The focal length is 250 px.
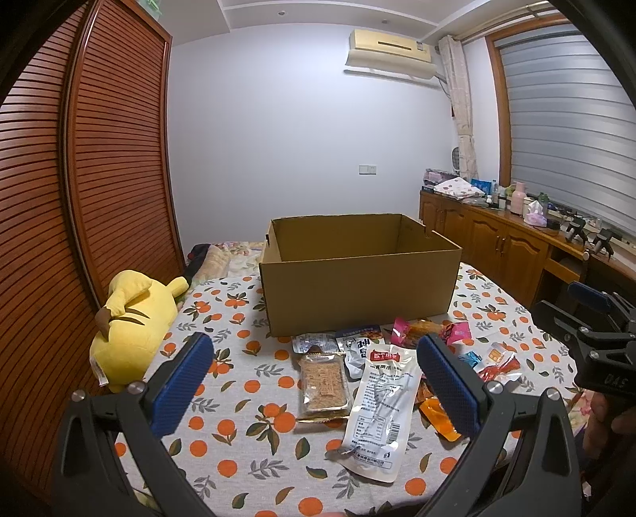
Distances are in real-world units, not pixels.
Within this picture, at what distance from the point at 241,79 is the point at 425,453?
97.08 inches

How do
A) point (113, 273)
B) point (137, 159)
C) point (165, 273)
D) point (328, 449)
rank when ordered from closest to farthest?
point (328, 449) < point (113, 273) < point (137, 159) < point (165, 273)

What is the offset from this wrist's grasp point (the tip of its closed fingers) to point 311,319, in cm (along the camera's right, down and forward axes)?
(-0.7, 4.4, 21.4)

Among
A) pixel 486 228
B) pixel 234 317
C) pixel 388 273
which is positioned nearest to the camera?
pixel 388 273

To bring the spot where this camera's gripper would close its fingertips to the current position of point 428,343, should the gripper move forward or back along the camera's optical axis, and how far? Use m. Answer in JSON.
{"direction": "back", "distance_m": 0.033}

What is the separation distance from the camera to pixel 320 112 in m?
1.87

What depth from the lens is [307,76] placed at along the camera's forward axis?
1708 mm

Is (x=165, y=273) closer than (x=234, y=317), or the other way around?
(x=234, y=317)

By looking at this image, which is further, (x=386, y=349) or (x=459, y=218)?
(x=459, y=218)

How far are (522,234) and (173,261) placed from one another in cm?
201.3

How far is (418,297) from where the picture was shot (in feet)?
1.17

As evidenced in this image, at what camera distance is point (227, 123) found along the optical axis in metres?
1.79

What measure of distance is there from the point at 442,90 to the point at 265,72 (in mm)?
1801

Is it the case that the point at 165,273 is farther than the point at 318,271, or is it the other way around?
the point at 165,273

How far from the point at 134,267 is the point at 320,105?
76.12 inches

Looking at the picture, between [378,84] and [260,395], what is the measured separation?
2.49m

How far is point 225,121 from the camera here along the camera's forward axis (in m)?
1.78

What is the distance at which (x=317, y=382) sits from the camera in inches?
9.89

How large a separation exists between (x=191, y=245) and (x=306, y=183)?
49.82 inches

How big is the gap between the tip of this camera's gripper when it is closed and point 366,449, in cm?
14.3

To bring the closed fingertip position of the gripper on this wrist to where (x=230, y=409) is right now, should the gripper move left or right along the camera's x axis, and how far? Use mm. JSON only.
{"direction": "left", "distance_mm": 98}

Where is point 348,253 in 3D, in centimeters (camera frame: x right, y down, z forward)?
(7.3, -2.4, 55.7)

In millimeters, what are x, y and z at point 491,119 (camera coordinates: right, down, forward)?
(1521, -1260, 1427)

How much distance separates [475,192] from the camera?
5.327ft

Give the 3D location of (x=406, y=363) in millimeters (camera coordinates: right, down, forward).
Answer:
(107, 119, 261)

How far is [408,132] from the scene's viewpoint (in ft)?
6.61

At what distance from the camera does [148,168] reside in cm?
87.2
